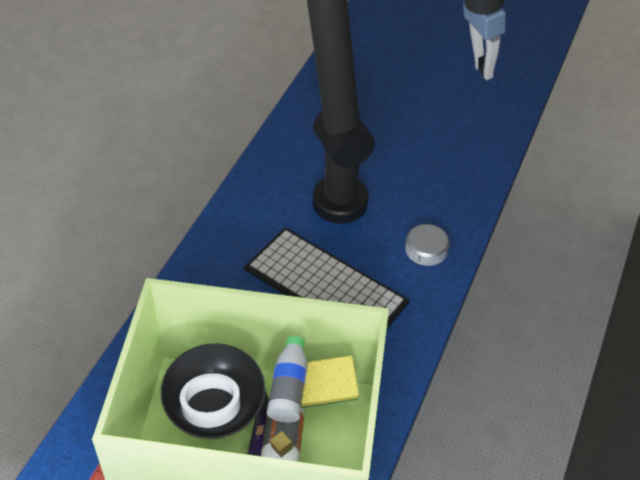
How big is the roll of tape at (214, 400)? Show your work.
Real size ≈ 9.1 cm
Opposite edges: (180, 400), (239, 400)
Size in pixels = 239 − 180 = 59 px
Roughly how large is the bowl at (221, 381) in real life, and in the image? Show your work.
Real size ≈ 15.5 cm
Opposite edges: (177, 426), (248, 355)
Size in pixels = √((248 − 177)² + (426 − 355)²) = 100 px
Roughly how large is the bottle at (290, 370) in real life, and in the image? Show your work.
Real size ≈ 13.6 cm
Opposite edges: (282, 421), (296, 336)
Size in pixels = √((296 − 282)² + (421 − 336)²) = 86 px
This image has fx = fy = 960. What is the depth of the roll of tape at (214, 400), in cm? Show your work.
Distance from the camera = focal length × real size ÷ size in pixels = 960 × 9.1 ÷ 59 = 148.1 cm
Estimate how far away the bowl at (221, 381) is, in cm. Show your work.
Distance from the camera = focal length × real size ÷ size in pixels = 960 × 15.5 ÷ 100 = 148.8 cm
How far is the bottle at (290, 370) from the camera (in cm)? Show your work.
Distance from the camera = focal length × real size ÷ size in pixels = 960 × 13.6 ÷ 86 = 151.8 cm
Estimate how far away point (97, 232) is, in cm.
299.1
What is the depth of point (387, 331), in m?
1.789
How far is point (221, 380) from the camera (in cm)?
151.9
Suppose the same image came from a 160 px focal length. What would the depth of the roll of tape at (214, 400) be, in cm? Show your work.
Distance from the camera = focal length × real size ÷ size in pixels = 160 × 9.1 ÷ 59 = 24.7 cm
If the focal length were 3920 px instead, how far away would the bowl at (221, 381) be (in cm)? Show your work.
Distance from the camera = focal length × real size ÷ size in pixels = 3920 × 15.5 ÷ 100 = 607.6 cm
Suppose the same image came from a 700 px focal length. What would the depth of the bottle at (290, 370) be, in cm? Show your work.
Distance from the camera = focal length × real size ÷ size in pixels = 700 × 13.6 ÷ 86 = 110.7 cm
